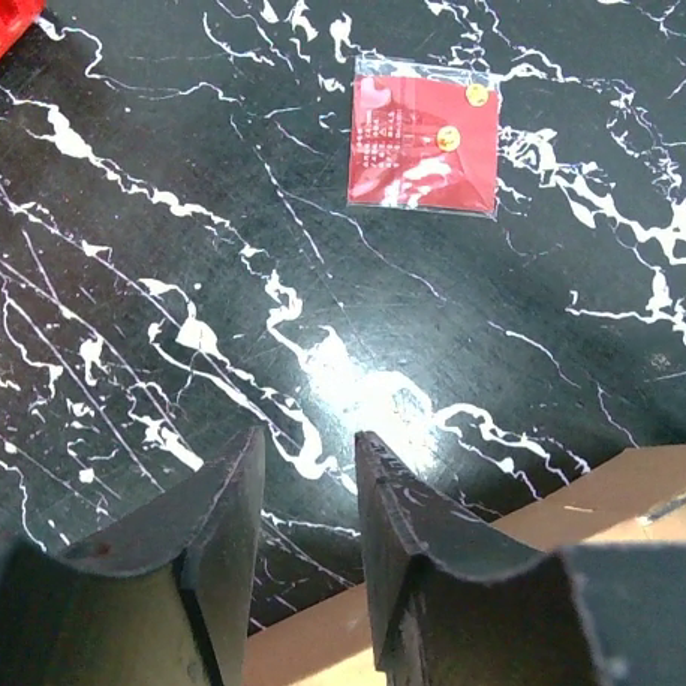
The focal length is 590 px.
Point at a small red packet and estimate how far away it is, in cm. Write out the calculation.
Pixel: (424, 134)
Opposite edges: (352, 129), (496, 141)
Size in the image = sqrt((496 - 352)^2 + (141 - 129)^2) = 144 px
Actual size ≈ 6.9 cm
Distance from the camera = focal length * actual size / size in the image = 590 * 6.9 / 144 = 28.3 cm
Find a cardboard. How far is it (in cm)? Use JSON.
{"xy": [307, 667], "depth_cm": 18.7}
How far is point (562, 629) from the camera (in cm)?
3.2
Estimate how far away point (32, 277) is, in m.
0.263
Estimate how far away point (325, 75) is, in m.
0.273
